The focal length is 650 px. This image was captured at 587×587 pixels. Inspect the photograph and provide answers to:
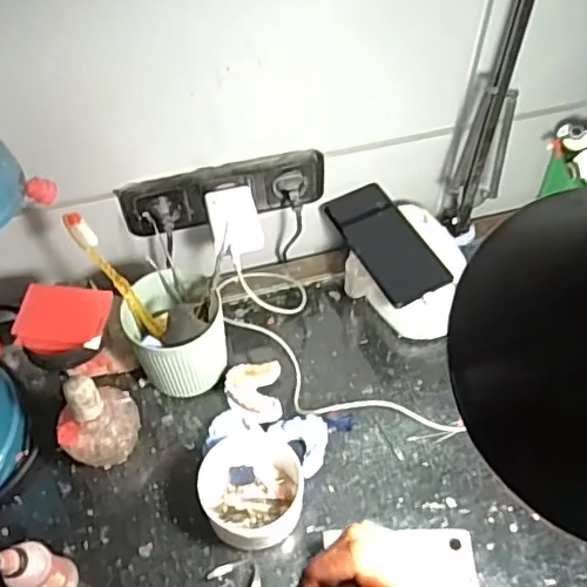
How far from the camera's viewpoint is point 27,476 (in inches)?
25.67

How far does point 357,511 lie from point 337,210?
337mm

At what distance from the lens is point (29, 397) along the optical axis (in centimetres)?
67.4

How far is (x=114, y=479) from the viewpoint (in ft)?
2.136

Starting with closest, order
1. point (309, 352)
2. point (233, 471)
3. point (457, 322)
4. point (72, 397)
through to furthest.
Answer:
point (457, 322)
point (72, 397)
point (233, 471)
point (309, 352)

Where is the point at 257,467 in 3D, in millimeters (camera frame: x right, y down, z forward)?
(-35, 171, 642)

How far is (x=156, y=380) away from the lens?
2.284 ft

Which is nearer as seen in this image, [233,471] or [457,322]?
[457,322]

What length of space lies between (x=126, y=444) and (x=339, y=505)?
0.213m

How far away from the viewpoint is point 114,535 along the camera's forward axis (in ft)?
2.030

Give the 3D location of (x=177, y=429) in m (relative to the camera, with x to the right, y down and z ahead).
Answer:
(-0.120, 0.141, 0.682)

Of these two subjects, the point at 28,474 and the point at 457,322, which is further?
the point at 28,474

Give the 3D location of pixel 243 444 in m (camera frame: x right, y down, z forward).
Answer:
(-0.049, 0.149, 0.650)

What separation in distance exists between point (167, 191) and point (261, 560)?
379 mm

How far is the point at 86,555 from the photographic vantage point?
609 mm

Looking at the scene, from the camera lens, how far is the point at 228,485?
635mm

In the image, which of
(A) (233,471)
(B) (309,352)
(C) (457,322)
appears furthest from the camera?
(B) (309,352)

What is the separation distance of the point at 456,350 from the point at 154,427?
1.541 feet

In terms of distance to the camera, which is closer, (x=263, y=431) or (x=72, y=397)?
(x=72, y=397)

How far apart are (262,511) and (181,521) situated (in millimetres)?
78

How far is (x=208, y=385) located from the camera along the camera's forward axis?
0.695 m

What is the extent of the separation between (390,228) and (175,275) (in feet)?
0.801

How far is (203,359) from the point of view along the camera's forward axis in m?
0.683
